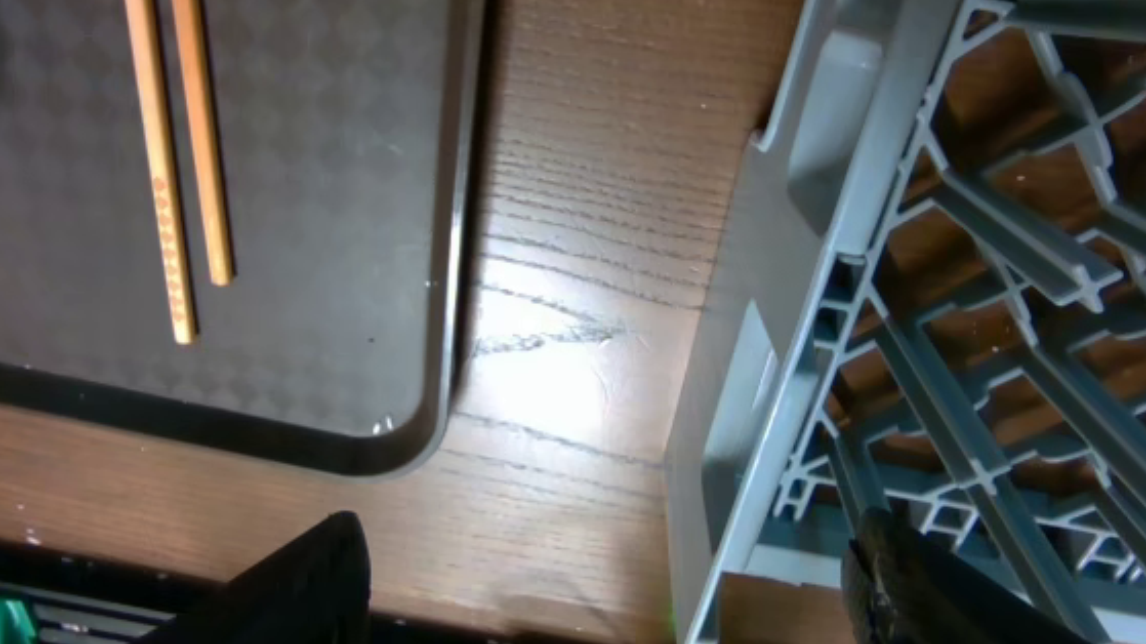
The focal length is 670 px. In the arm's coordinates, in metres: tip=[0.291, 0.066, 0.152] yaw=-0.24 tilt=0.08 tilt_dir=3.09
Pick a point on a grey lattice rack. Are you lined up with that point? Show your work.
Grey lattice rack: pixel (763, 480)
Where the gripper would land: (635, 226)
Offset right in the picture ~ 0.037 m
Offset up in the picture ~ -0.034 m
Picture right, in the arm's axes = (cos(yaw), sin(yaw)) = (cos(-0.24), sin(-0.24)) = (0.971, -0.238)
Picture up, in the arm's axes = (-sin(yaw), cos(yaw)) = (0.238, 0.971)
Move = offset right * picture right + offset up * picture up = 0.037 * (0.971, -0.238) + (-0.034) * (0.238, 0.971) = (0.028, -0.042) m
Target = tip + move = (0.291, 0.066) + (0.028, -0.042) = (0.319, 0.024) m
Length of the move = sqrt(0.028**2 + (-0.042)**2) = 0.050 m
Lined up (within 0.02 m)? 0.050 >= 0.02, so no
